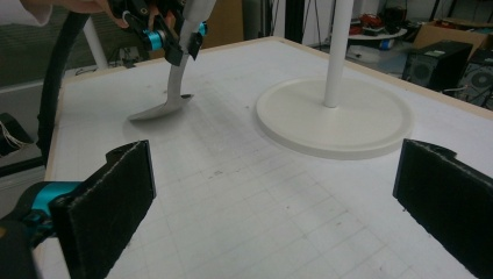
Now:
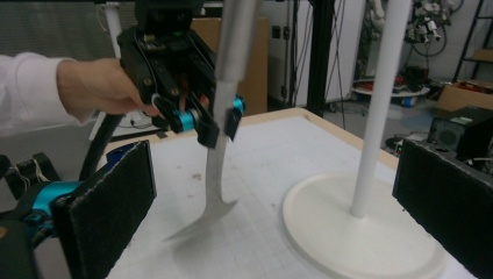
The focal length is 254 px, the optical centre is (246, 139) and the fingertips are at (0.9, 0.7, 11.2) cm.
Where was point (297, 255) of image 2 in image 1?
[270, 140]
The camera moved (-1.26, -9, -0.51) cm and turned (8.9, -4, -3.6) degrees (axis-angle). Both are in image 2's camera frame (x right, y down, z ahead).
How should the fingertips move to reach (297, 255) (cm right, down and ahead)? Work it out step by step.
Match in image 1: (270, 140)
Lens distortion: small
Corrected for the turn = (270, 140) rotated by (-8.9, 4, 3.6) degrees = (287, 182)
Parallax in y = 182 − 255 = -73 px
Pixels from centre = 182 − 139 = 43 px
Depth = (focal length × move down − pixels from centre × move ahead) ÷ parallax = (254 × (-9) − 43 × (-0.51)) ÷ (-73) = (-2286 − (-21.93)) ÷ (-73) = -2264.07 ÷ (-73) = 31.0 cm
Right of the camera = (x − centre x) × depth ÷ focal length = (297 − 246) × 31.0 ÷ 254 = 6.2 cm
Down from the camera = (y − centre y) × depth ÷ focal length = (255 − 139) × 31.0 ÷ 254 = 14.2 cm
Offset = (right, down, depth) − fingertips = (6.2, 14.2, 31.0) − (0.9, 0.7, 11.2) = (5.3, 13.5, 19.8) cm
Between the fingers? no
